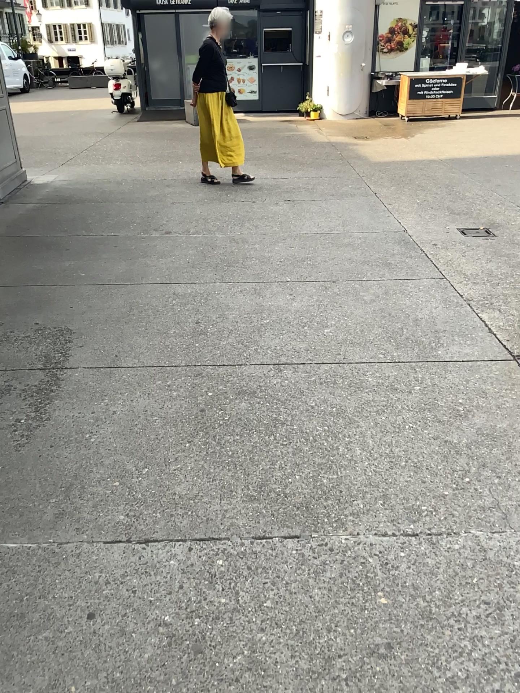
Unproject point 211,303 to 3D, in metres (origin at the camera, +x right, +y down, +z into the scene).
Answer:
(-0.29, -0.22, 3.53)

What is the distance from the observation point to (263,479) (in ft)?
6.84

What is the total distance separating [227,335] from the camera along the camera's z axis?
3.13 metres

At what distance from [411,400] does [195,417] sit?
37.1 inches

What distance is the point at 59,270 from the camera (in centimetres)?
410

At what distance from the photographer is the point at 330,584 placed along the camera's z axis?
1665 mm

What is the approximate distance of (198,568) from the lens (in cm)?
173

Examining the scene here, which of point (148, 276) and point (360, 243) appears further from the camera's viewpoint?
point (360, 243)

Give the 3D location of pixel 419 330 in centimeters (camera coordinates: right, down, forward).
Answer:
(87, -5, 313)

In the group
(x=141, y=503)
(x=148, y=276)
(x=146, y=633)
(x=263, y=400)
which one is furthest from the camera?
(x=148, y=276)

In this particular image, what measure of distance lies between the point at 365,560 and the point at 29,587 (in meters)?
0.99

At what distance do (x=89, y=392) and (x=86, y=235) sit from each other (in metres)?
2.54

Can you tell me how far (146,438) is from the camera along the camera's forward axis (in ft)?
7.59

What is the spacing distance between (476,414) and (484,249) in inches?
90.3

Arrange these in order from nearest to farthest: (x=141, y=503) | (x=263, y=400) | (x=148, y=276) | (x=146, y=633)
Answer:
(x=146, y=633) → (x=141, y=503) → (x=263, y=400) → (x=148, y=276)

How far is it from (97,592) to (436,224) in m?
4.23

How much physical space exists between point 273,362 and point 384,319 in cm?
80

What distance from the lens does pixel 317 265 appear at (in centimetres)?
411

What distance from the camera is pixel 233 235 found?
4.75 m

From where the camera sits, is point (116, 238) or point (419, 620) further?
point (116, 238)

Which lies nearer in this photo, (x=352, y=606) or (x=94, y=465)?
(x=352, y=606)

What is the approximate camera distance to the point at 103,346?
3039 mm

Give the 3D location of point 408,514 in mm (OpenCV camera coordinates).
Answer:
(496, 580, 1904)
